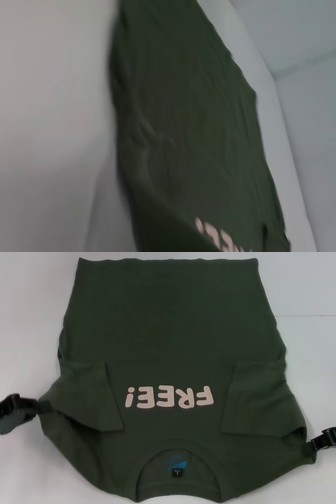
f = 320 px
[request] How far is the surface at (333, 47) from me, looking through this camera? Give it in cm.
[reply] 111.3 cm.
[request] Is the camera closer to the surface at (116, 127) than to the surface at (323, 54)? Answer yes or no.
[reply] Yes.
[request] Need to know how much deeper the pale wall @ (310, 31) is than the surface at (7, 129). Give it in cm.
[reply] 86.6 cm.
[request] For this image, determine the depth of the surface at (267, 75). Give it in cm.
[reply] 112.9 cm.
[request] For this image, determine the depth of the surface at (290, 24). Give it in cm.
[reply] 104.1 cm.
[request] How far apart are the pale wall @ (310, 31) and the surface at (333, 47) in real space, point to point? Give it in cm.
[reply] 12.2 cm.
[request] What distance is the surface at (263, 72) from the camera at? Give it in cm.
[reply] 107.3 cm.
